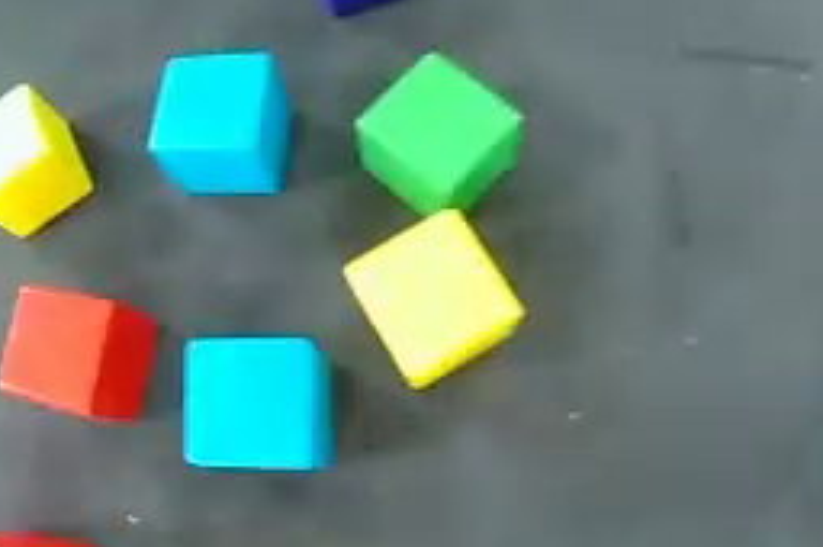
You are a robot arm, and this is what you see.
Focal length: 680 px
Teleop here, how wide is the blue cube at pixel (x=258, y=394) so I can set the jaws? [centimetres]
about 3.4 cm
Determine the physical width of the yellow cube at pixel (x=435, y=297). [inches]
about 1.2 in
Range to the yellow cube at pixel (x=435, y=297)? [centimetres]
about 15.2 cm
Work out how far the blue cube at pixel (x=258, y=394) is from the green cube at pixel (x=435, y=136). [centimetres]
about 7.4 cm
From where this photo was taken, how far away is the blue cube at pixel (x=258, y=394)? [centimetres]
about 15.1 cm
